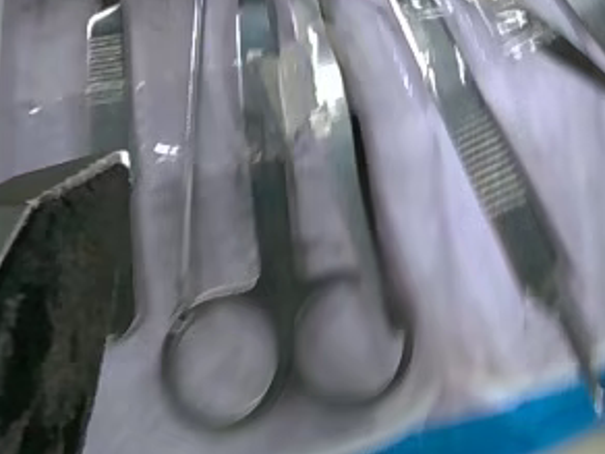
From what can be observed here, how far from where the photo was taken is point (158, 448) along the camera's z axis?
0.141m

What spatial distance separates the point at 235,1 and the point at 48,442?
5.98 inches

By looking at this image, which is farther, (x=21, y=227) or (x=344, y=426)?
(x=344, y=426)

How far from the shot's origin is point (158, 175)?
17.5cm

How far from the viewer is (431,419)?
0.453 ft

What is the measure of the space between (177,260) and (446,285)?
0.170 ft

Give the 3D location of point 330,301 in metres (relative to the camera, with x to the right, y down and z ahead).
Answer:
(0.005, 0.013, 0.152)

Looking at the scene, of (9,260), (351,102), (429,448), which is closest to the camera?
(9,260)

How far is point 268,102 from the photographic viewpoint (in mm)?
182

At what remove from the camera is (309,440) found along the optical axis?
13.9 cm

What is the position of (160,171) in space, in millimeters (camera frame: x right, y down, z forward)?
(-30, -12, 176)

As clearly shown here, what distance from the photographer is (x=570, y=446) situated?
0.134 m

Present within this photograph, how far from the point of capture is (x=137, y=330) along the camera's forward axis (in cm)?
15.4

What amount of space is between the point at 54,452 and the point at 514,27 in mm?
129

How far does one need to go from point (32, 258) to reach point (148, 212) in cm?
9.9

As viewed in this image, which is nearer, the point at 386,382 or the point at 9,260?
the point at 9,260

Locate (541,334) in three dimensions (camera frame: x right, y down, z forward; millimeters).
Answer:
(41, 18, 143)

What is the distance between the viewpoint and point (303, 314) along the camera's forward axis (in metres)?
0.151

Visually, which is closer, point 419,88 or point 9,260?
point 9,260

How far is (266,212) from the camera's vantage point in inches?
6.50

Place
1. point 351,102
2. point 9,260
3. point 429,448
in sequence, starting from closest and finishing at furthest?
point 9,260 → point 429,448 → point 351,102

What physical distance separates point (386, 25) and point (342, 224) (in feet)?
0.170

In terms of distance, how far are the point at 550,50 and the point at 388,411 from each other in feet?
0.257
